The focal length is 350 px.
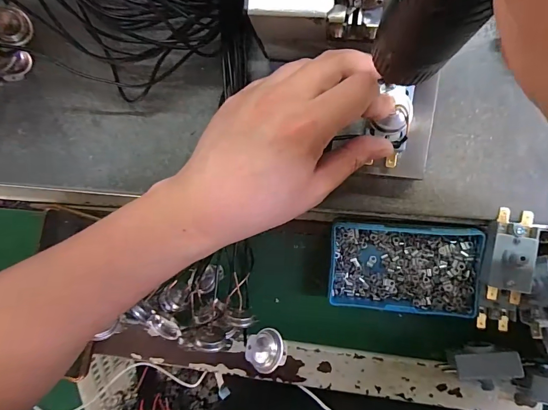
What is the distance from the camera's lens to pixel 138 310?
0.27m

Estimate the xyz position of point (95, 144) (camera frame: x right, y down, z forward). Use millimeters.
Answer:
(-156, -53, 306)

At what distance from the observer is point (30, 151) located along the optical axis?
0.32m

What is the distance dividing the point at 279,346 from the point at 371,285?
0.337ft

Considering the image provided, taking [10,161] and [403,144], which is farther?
[10,161]

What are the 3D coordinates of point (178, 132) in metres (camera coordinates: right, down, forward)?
(-0.081, -0.062, 0.296)

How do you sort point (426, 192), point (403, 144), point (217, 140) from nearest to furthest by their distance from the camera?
1. point (217, 140)
2. point (403, 144)
3. point (426, 192)

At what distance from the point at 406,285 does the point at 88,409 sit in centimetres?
81.0

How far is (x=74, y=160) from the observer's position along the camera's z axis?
30.8 centimetres

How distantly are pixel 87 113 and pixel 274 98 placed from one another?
0.20 m

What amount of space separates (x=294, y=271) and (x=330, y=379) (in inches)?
4.05

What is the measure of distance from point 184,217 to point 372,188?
5.92 inches

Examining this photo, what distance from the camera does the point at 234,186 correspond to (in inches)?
7.46

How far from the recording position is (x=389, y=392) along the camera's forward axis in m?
0.31

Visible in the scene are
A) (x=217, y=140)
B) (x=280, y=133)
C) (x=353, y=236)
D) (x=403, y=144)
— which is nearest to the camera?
(x=280, y=133)

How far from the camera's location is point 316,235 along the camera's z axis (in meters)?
0.32

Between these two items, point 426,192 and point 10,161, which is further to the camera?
point 10,161

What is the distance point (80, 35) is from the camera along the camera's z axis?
0.897 ft

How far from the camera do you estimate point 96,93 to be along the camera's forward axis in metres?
0.30

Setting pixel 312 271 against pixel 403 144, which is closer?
pixel 403 144

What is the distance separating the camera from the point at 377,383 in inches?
12.34

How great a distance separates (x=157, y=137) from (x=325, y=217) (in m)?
0.16

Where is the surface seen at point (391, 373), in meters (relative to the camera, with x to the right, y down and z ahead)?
(0.104, 0.148, 0.311)
